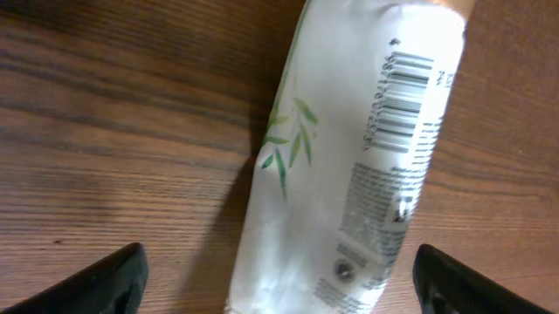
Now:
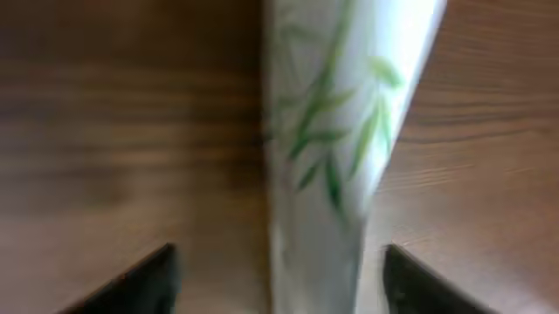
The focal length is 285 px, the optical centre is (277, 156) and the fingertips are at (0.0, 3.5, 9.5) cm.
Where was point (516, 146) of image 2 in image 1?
[521, 207]
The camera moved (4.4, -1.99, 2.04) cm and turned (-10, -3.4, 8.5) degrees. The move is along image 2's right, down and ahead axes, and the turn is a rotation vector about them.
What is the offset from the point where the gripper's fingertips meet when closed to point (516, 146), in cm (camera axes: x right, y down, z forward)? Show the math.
Same point in image 1: (521, 207)
Lens distortion: small
With the camera's turn undone = (521, 207) rotated by (10, 3.4, -8.5) degrees = (552, 119)
Disparity in x = 552 − 516 = 36 px
Pixels from centre = 552 − 277 = 275 px
Depth = (focal length × move right − pixels from centre × move ahead) / disparity = (285 × 4.4 − 275 × 2.04) / 36 = (1254 − 561) / 36 = 693 / 36 = 19.2 cm
Right of the camera ≈ 16.4 cm
Down from the camera ≈ -0.7 cm
Offset = (right, down, depth) − fingertips = (16.4, -0.7, 19.2) − (0.0, 3.5, 9.5) = (16.4, -4.2, 9.7) cm
Would the fingertips close on that exact spot? no
